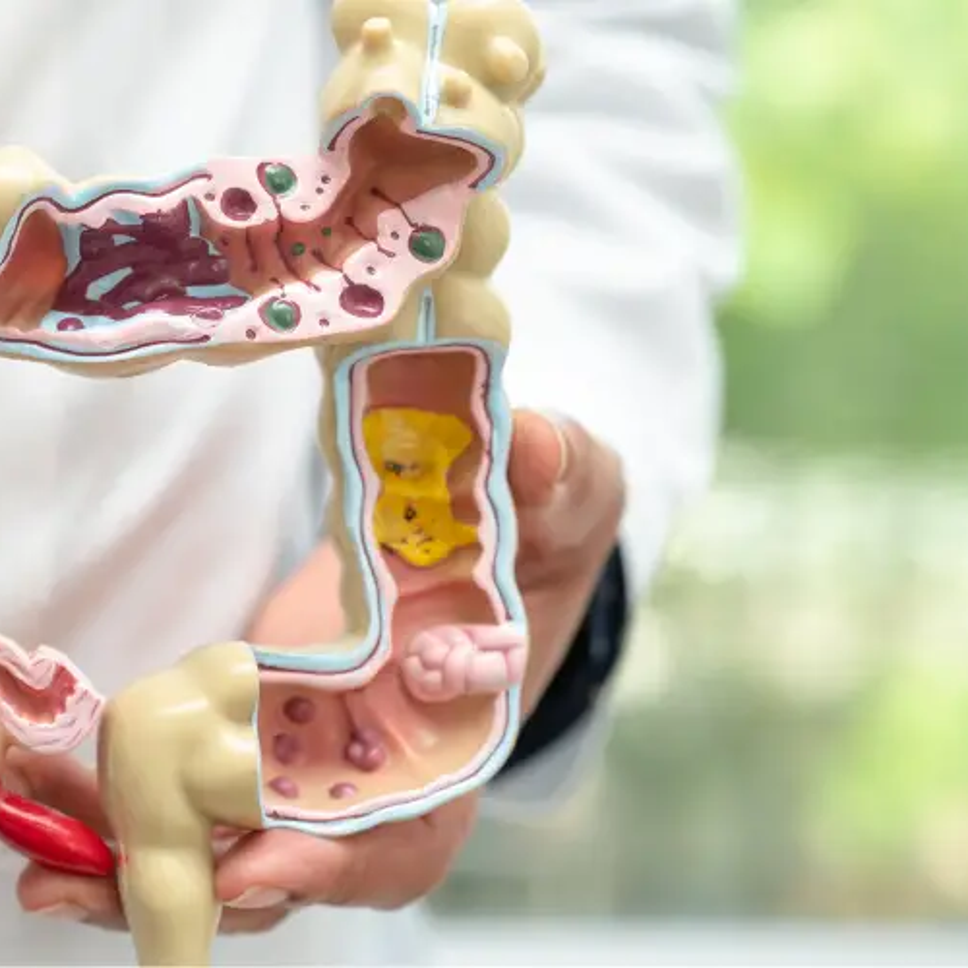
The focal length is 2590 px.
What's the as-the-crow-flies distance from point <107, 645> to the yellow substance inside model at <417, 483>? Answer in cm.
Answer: 8.6
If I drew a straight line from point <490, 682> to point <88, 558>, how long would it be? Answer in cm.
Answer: 9.7
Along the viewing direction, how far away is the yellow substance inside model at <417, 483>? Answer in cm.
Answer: 55.2
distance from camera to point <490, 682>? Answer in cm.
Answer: 53.5
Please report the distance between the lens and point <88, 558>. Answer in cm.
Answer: 57.9
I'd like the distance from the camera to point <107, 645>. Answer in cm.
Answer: 59.2
